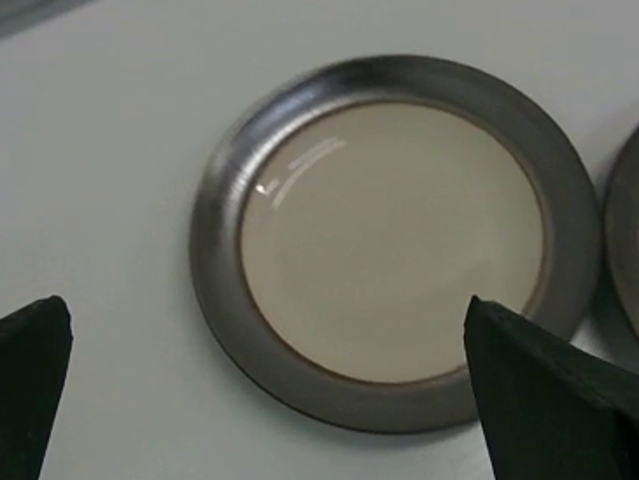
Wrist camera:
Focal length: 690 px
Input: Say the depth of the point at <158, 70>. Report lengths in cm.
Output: 47.1 centimetres
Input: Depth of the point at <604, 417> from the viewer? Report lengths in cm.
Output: 8.5 centimetres
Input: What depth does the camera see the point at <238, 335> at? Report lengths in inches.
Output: 14.4 inches
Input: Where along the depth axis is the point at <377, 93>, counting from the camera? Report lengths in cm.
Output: 42.1 centimetres
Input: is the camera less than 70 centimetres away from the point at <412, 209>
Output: yes
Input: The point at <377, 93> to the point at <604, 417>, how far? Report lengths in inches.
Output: 13.9 inches
